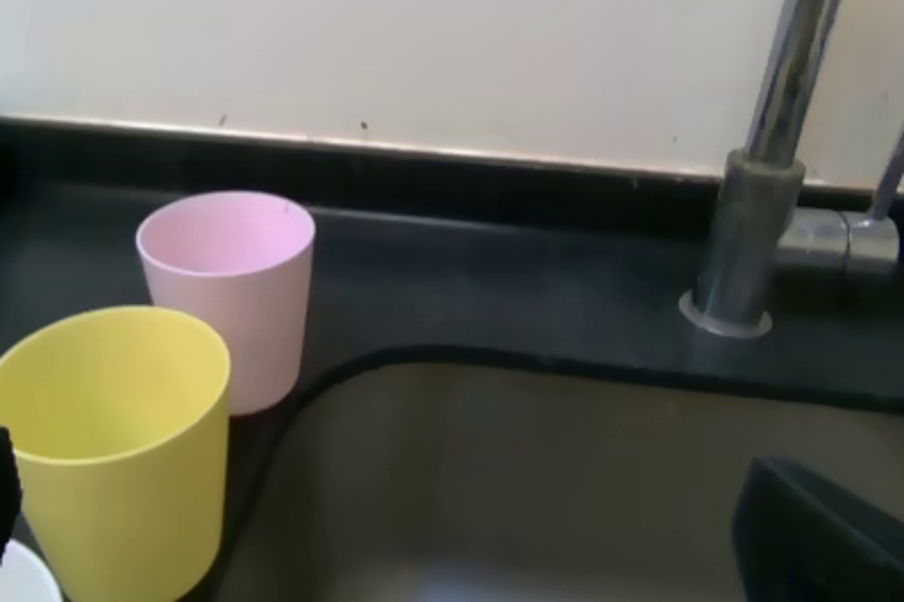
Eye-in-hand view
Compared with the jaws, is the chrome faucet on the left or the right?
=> Right.
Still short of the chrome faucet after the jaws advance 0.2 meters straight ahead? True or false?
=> True.
